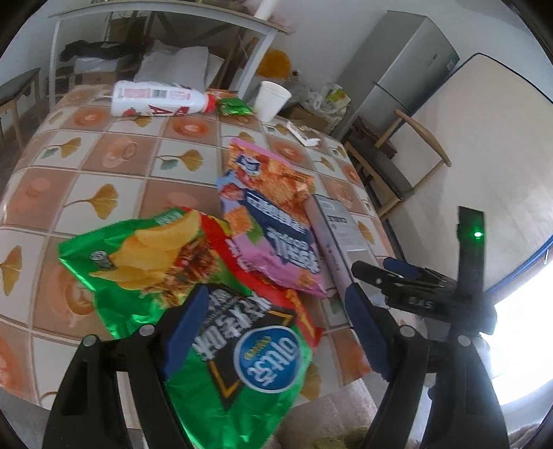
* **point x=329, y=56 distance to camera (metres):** 1.586
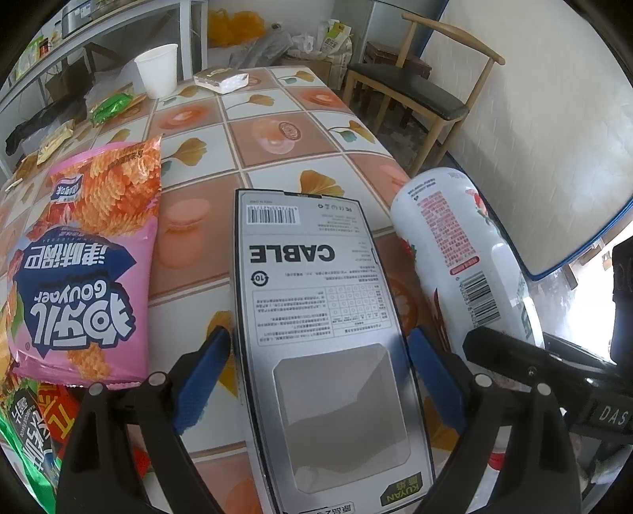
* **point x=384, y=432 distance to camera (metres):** 0.089
